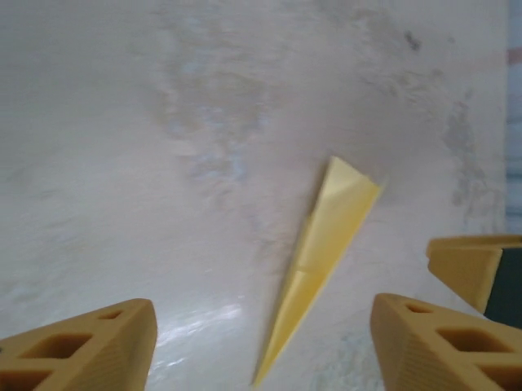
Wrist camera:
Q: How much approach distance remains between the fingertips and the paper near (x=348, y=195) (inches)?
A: 7.9 in forward.
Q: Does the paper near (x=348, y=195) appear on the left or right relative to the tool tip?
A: Right, I think.
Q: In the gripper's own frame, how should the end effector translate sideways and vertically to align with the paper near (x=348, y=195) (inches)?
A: Go 3.3 in right and 2.4 in down.
